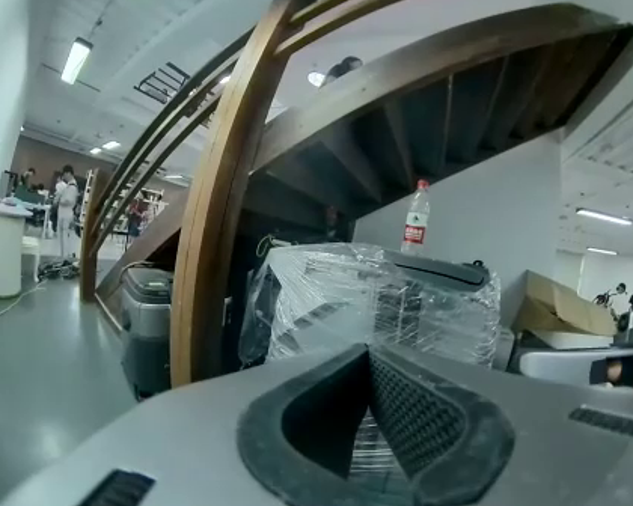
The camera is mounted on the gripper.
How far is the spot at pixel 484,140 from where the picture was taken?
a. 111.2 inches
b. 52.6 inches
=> b
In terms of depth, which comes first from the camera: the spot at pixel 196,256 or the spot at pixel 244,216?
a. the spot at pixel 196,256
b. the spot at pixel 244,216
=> a
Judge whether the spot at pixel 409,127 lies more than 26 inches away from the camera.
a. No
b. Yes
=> b
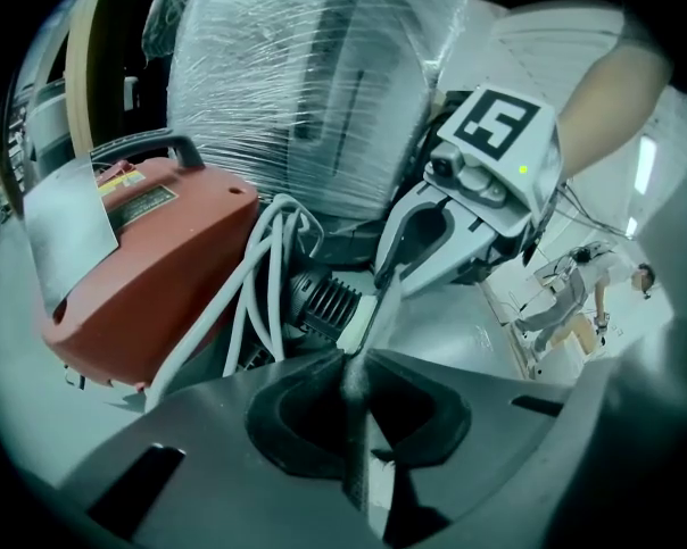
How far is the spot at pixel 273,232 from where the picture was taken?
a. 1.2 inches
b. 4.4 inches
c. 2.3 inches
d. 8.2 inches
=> b
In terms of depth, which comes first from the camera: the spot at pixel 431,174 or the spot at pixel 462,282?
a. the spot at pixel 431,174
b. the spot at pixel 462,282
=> a
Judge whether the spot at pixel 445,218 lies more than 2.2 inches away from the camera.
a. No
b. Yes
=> b
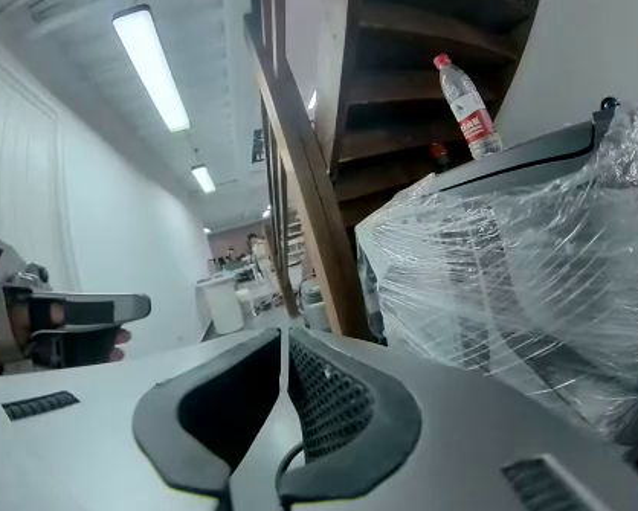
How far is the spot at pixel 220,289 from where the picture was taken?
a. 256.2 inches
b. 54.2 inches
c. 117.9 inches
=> c
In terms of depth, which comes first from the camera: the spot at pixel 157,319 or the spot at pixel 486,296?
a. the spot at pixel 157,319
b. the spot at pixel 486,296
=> b
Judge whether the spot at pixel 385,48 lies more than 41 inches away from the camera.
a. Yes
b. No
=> b
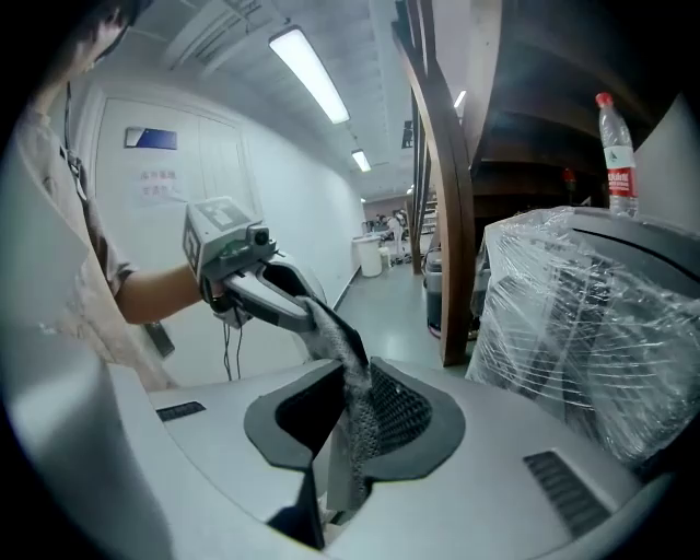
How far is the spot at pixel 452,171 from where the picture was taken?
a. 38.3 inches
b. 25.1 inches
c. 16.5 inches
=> b
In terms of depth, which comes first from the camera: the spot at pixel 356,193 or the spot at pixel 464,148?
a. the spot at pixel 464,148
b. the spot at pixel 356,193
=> a
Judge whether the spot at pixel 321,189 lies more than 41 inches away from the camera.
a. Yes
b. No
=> a
